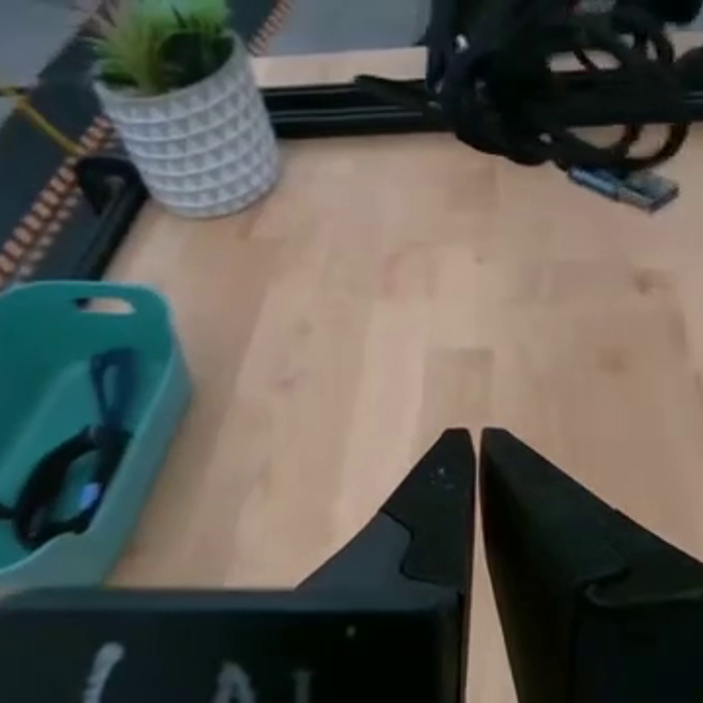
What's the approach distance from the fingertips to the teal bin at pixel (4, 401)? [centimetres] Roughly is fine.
31 centimetres
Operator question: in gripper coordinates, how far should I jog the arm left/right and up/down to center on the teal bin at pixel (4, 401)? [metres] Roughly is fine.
0.30 metres to the left, 0.12 metres down
